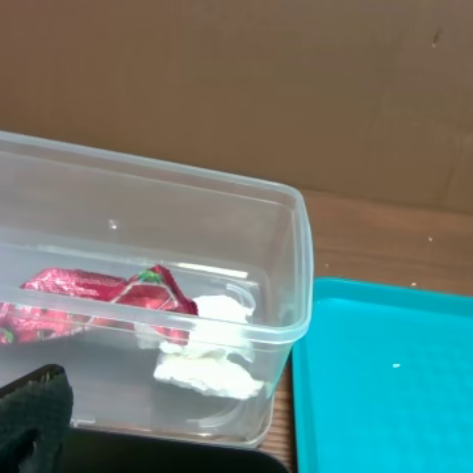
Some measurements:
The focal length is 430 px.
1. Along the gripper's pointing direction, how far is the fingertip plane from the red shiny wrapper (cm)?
15.9
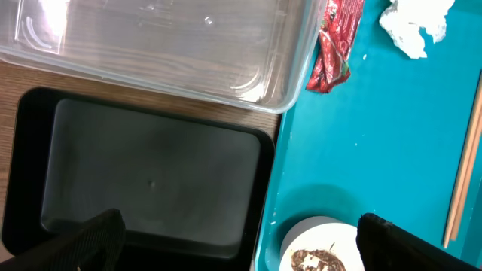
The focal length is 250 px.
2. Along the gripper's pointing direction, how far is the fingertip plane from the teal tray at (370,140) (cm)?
20.8
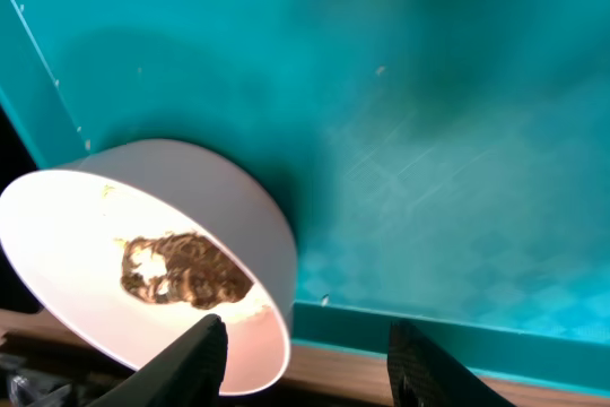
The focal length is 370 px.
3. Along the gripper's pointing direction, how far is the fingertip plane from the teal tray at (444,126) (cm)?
4.1
